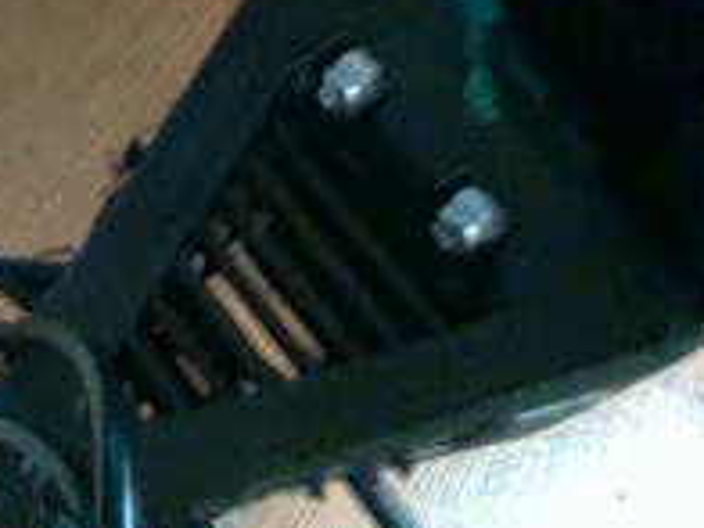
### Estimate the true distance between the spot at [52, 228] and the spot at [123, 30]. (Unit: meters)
Close to 0.119 m.

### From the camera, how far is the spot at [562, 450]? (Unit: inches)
Depth: 18.2 in.

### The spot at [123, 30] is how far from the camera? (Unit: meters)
Its depth is about 0.516 m.

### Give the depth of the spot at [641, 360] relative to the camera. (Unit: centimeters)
13.4 cm.

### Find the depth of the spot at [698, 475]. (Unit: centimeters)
Around 47.8 cm.

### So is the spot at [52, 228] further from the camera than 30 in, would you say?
No

